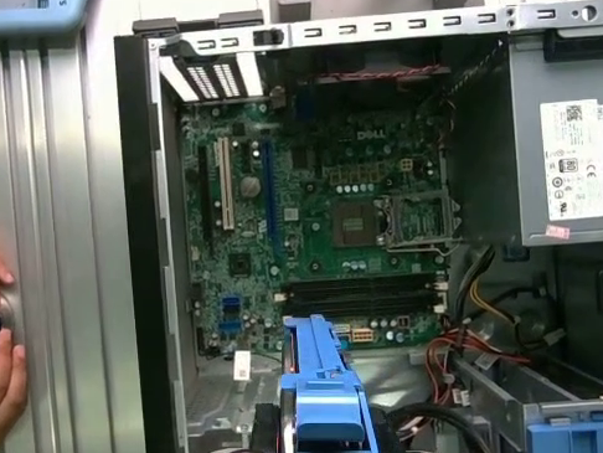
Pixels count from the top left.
In this photo, of pixel column 371, row 391 and pixel column 329, row 438, the one closer to the camera is pixel column 329, row 438.
In this photo, of pixel column 547, row 61 and pixel column 294, row 160, the one closer to the camera is pixel column 547, row 61.
In this photo, of pixel column 437, row 394 and pixel column 144, row 47, the one closer to the camera is pixel column 144, row 47.
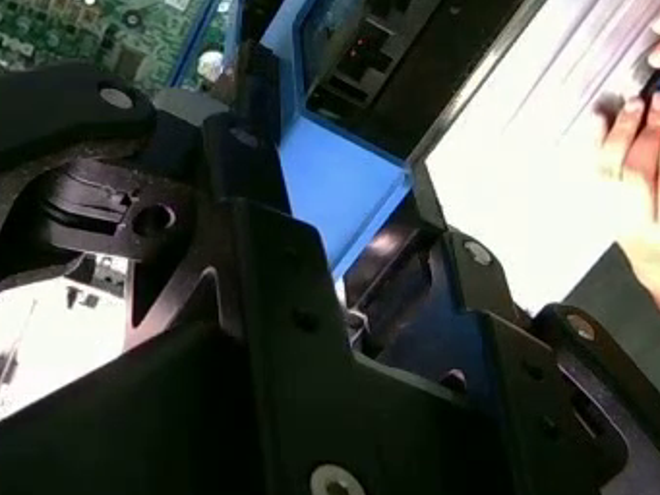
In this photo, of pixel column 459, row 304 and pixel column 618, row 157, the one closer to the camera is pixel column 459, row 304.
In this photo, of pixel column 45, row 465 and pixel column 366, row 134, the one closer to the camera is pixel column 45, row 465.
In this photo, of pixel column 608, row 219 and pixel column 252, row 200, the one closer to the camera is pixel column 252, row 200.
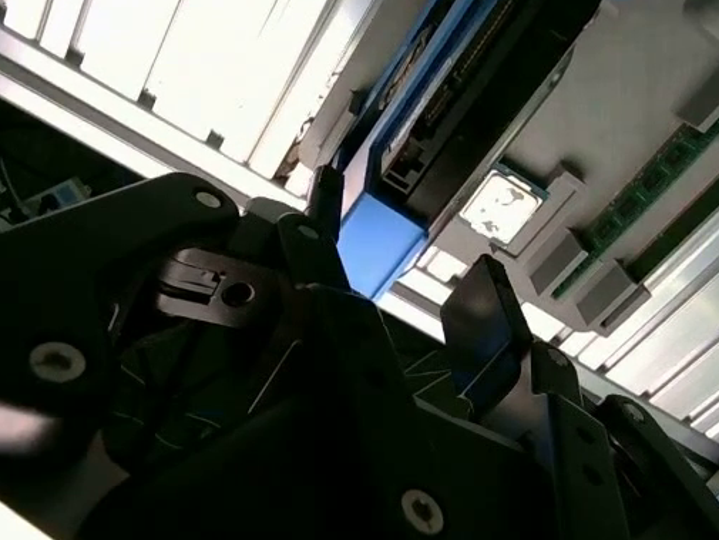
In this photo, of pixel column 494, row 3 and pixel column 550, row 462, the one closer to the camera is pixel column 550, row 462.
In this photo, of pixel column 336, row 294 and pixel column 37, row 17, the one closer to the camera is pixel column 336, row 294.
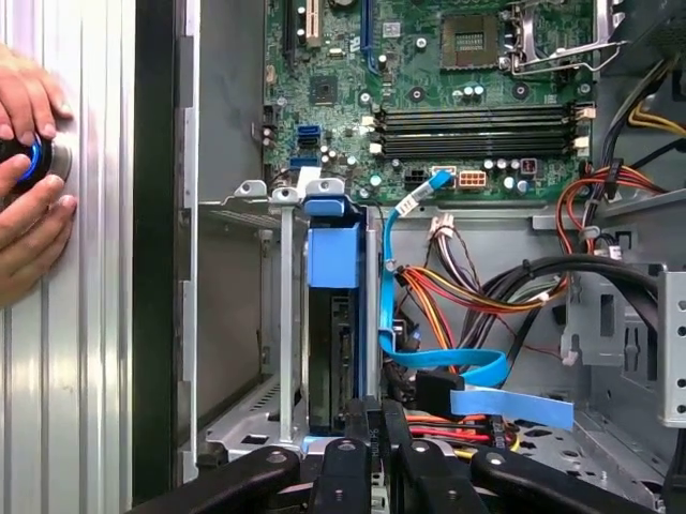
In this photo, of pixel column 69, row 374 and pixel column 301, row 363, the one closer to the camera is pixel column 301, row 363.
In this photo, of pixel column 229, row 190 and pixel column 170, row 290, the one closer to the camera is pixel column 170, row 290.
